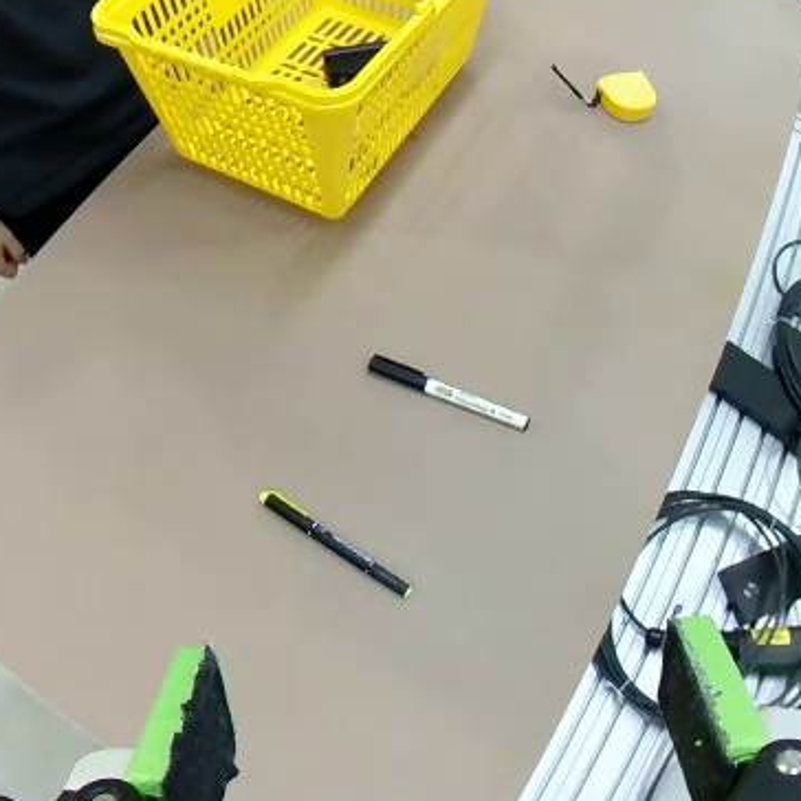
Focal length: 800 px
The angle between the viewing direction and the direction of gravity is 26°.
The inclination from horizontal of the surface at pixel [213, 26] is 85°.
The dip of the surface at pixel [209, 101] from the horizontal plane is 81°.
